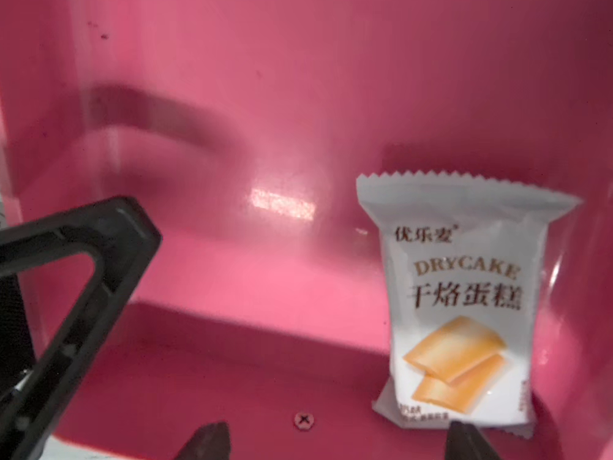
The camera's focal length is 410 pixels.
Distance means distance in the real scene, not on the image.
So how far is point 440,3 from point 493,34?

roughly 2.0cm

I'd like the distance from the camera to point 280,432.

Roughly 18.0cm.

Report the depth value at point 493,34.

12.7cm or so.

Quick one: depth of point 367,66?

Estimated at 13.8cm.

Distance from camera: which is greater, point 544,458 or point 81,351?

Point 544,458 is further away.

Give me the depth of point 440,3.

12.7cm, roughly.

